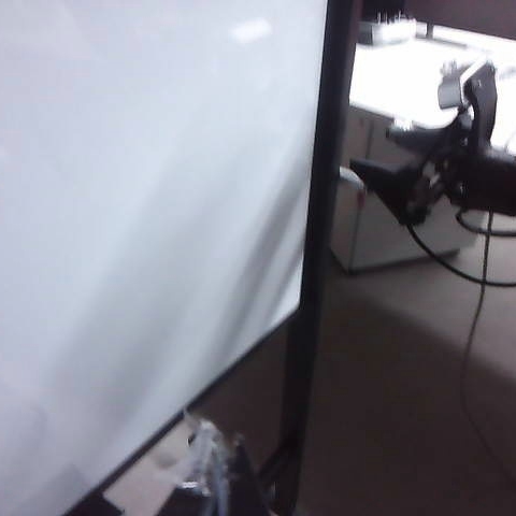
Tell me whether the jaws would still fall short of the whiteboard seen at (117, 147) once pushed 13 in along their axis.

no

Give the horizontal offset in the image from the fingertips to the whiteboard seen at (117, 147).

9.1 cm left

